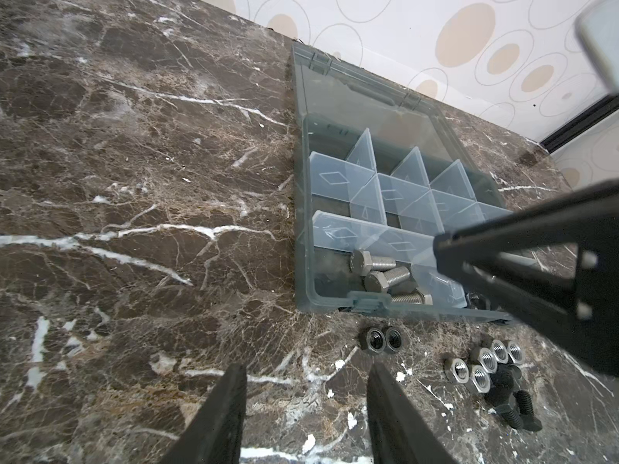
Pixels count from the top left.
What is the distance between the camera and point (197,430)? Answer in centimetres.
Approximately 6.5 centimetres.

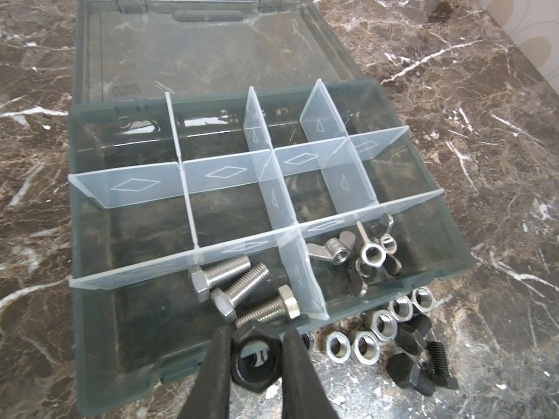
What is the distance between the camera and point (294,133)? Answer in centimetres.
Approximately 27.4 centimetres.

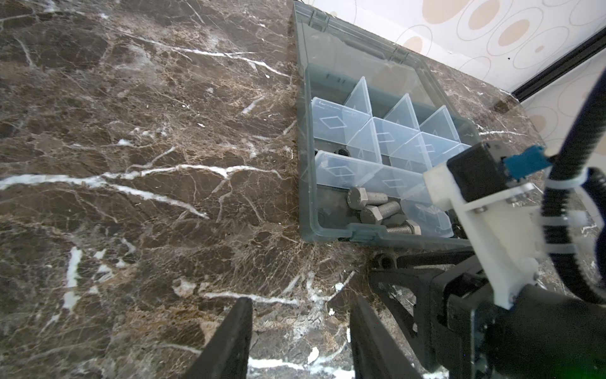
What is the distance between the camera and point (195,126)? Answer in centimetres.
Approximately 22.7 centimetres.

